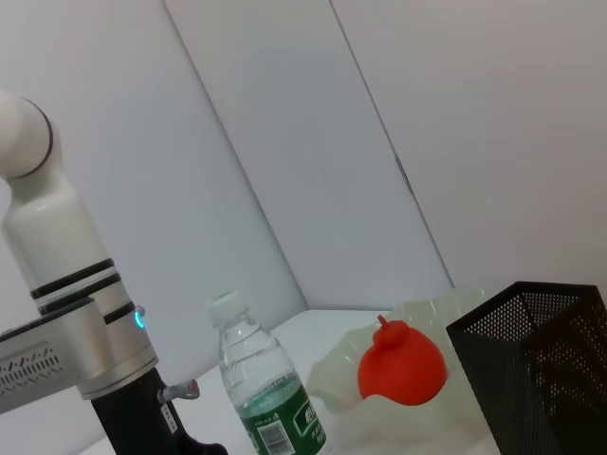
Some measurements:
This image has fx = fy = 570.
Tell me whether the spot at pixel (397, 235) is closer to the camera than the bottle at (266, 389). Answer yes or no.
No.

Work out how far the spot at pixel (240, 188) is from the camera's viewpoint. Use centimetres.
101.9 cm.

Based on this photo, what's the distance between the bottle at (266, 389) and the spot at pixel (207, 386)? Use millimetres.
438 mm.

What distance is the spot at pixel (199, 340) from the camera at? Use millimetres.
961 mm.

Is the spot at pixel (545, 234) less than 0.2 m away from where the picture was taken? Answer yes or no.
No.

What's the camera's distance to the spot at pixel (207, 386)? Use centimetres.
87.7 cm.

